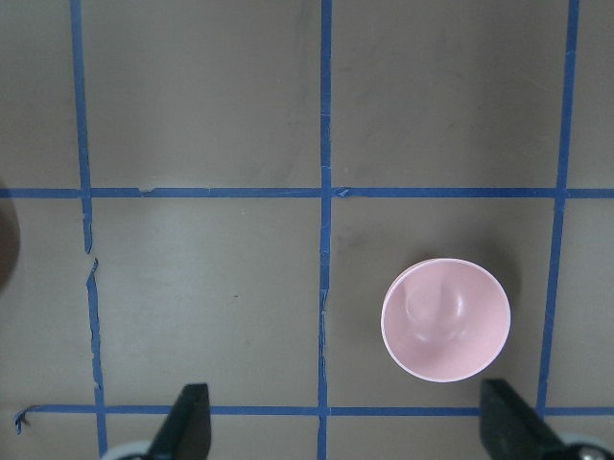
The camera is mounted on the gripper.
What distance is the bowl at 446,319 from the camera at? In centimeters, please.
approximately 46.7 cm

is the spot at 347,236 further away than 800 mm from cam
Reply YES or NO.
NO

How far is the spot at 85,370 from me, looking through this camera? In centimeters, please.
approximately 48.2 cm

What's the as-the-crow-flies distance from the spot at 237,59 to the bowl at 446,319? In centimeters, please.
approximately 33.8 cm

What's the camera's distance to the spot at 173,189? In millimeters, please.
approximately 451 mm

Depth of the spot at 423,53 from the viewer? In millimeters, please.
approximately 429 mm

